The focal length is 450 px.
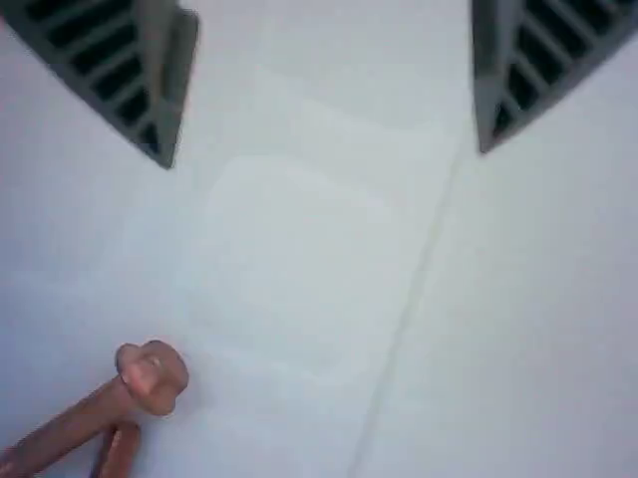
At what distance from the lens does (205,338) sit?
0.25 m

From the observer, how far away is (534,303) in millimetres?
248

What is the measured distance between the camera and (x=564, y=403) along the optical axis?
0.806ft

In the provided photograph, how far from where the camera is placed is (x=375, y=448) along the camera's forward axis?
0.25 m

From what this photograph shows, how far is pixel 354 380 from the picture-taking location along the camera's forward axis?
248 mm

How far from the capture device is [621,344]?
0.25 m

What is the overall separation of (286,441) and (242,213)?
0.13m

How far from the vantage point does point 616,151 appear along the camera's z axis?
0.25 m

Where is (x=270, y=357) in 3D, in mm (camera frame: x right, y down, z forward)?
(-21, 68, 248)

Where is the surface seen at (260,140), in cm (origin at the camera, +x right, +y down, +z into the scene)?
(-2.7, -5.2, 25.3)

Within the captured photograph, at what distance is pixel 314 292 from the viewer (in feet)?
0.82

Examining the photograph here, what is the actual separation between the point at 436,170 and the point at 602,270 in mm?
105

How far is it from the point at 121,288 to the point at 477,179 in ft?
0.67

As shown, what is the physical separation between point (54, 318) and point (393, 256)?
0.19 meters
